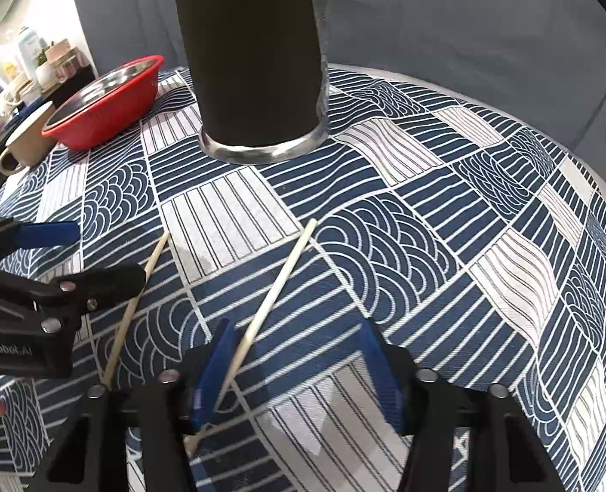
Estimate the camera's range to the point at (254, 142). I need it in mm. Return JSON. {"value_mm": 184}
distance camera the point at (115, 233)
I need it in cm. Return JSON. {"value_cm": 15.7}
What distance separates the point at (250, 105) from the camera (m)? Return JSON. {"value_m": 0.158}
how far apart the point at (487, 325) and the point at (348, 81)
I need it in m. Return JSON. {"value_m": 0.308}
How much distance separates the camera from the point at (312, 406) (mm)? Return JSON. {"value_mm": 105}
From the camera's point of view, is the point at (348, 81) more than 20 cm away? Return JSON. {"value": true}
